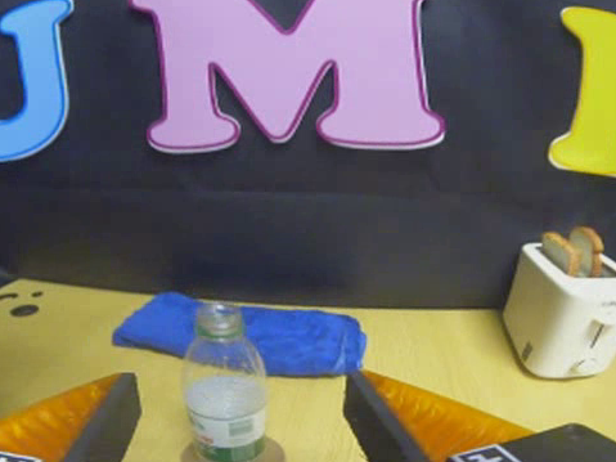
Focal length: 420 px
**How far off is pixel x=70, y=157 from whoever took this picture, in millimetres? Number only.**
653

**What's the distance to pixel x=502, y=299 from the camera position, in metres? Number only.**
0.752

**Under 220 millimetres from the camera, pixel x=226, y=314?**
Nope.

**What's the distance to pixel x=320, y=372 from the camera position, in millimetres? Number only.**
531

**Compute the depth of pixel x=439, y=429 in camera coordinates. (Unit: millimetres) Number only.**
104

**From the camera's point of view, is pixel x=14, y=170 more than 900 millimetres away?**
Nope.

